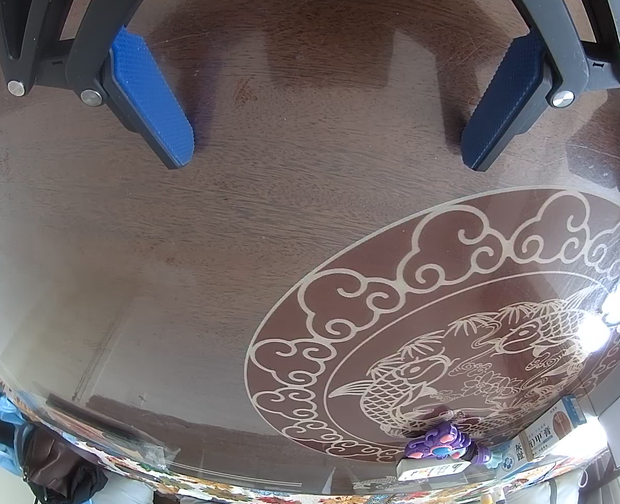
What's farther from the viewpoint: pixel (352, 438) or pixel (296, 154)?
pixel (352, 438)
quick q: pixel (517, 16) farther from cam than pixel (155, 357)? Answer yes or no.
no
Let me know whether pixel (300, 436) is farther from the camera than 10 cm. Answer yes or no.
yes
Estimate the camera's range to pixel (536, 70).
5.4 cm
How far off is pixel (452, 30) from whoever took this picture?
8.4 cm
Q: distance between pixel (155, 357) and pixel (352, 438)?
18.5 cm
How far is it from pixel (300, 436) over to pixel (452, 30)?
30.5 cm
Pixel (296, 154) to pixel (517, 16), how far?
10.6 cm
